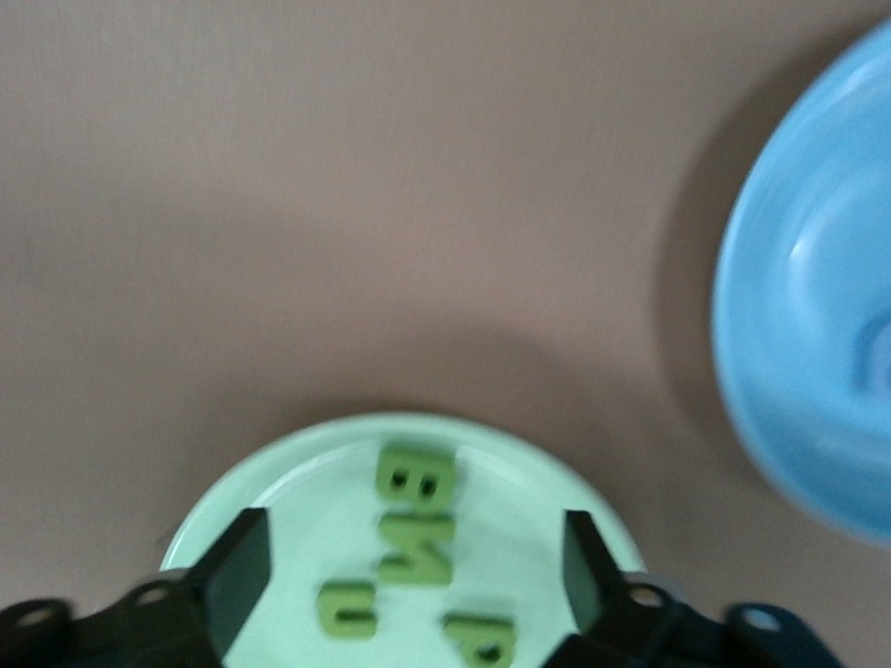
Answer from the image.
Prompt: How does the arm need to move the fingertips, in the gripper frame, to reach the green plate near (280, 480)? (Unit: m) Format: JSON Count left and down and forward as positive.
Response: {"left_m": 0.058, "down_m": -0.001, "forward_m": 0.052}

